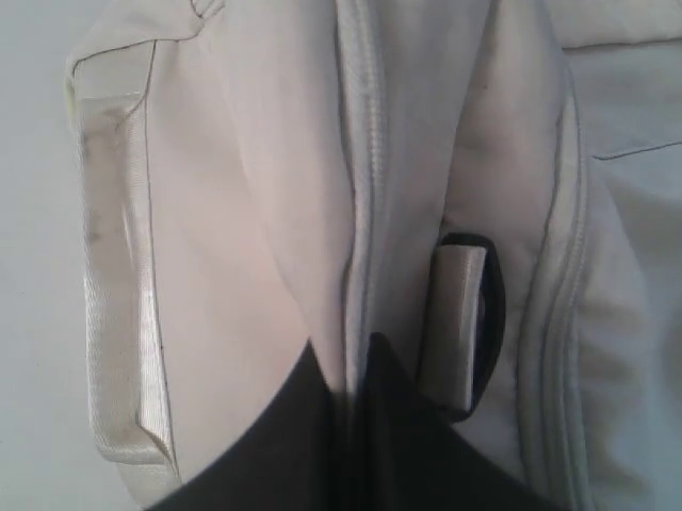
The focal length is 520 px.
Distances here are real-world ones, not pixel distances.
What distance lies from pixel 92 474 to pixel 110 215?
116 millimetres

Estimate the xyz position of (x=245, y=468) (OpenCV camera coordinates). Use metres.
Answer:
(-0.012, 0.030, 0.068)

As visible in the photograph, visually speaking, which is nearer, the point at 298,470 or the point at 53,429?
the point at 298,470

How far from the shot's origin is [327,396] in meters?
0.09

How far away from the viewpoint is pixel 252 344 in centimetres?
23.0

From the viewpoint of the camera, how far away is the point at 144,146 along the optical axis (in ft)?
0.84

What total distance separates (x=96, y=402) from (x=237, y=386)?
63mm

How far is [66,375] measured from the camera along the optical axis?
23.6 cm

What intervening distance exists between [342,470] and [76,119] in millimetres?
234

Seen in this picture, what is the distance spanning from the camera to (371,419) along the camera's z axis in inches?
3.29

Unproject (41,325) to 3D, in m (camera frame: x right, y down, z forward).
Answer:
(-0.134, 0.042, 0.237)

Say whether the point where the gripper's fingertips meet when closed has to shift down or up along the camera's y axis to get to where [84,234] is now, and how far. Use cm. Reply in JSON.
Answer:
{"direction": "up", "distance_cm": 3.1}

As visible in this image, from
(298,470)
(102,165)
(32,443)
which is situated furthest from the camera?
(102,165)

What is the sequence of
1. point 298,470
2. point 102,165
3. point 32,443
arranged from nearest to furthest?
point 298,470, point 32,443, point 102,165

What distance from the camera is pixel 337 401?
0.296ft

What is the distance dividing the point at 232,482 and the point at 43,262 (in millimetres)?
219

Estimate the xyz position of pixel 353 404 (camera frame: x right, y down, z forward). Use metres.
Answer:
(0.002, 0.032, 0.097)

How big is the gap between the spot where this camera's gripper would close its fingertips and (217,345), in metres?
0.13

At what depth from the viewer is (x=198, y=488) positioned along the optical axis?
0.06 metres

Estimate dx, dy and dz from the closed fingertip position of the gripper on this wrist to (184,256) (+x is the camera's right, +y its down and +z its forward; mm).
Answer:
(-74, -21, 124)

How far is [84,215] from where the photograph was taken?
253 millimetres

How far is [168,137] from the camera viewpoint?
0.25m

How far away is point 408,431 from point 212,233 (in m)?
0.18

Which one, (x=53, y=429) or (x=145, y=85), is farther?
(x=145, y=85)

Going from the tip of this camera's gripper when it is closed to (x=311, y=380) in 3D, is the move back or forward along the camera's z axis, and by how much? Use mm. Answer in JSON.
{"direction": "back", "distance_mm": 27}

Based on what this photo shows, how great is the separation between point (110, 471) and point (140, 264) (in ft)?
0.30
